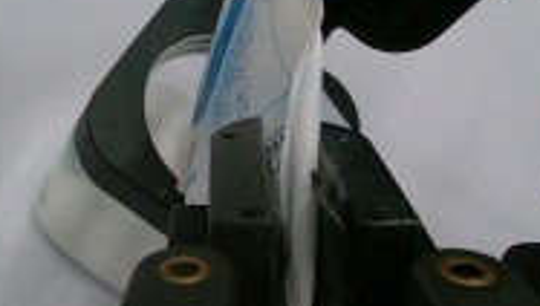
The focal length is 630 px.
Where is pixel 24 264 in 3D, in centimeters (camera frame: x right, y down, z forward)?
(-8.6, 3.9, 21.3)

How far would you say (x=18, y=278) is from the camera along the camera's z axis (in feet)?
0.690

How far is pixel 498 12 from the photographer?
0.421 meters

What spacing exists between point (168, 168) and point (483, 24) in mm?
304

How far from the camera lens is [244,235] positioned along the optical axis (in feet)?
0.267

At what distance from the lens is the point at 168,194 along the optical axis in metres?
0.161

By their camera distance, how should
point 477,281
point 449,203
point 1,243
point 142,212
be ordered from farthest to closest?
point 449,203 > point 1,243 > point 142,212 > point 477,281

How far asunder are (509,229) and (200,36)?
230 mm

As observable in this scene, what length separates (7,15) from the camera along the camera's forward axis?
0.811 feet

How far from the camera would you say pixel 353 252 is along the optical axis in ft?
0.269

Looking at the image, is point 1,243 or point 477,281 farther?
point 1,243

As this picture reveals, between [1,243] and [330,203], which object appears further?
[1,243]

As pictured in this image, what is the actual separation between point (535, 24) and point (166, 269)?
0.424 m

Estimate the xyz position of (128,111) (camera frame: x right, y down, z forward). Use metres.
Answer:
(-0.038, -0.011, 0.164)

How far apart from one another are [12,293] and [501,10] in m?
0.352

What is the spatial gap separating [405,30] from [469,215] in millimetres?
163

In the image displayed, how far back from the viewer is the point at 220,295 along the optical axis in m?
0.069

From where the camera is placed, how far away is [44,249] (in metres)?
0.219

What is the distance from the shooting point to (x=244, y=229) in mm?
81

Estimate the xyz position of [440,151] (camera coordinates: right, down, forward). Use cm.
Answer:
(9.0, -0.1, 34.2)

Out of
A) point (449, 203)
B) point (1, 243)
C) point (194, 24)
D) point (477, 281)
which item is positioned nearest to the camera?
point (477, 281)

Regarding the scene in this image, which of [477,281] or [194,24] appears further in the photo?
[194,24]

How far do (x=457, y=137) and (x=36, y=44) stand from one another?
0.743 ft
